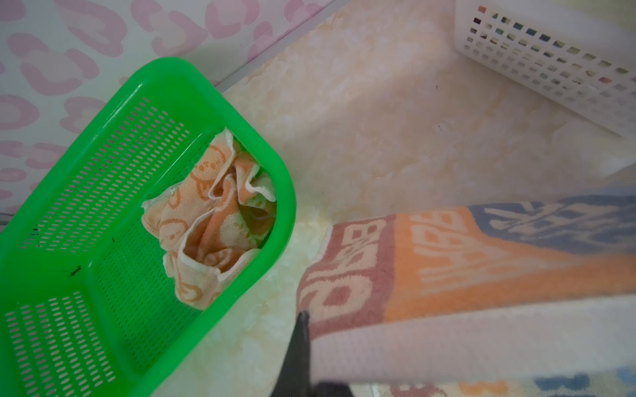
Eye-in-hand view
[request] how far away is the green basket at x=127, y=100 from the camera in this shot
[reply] approx. 256 millimeters
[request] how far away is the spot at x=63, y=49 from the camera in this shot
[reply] approx. 252 millimeters
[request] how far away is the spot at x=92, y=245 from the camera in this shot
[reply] approx. 334 millimeters
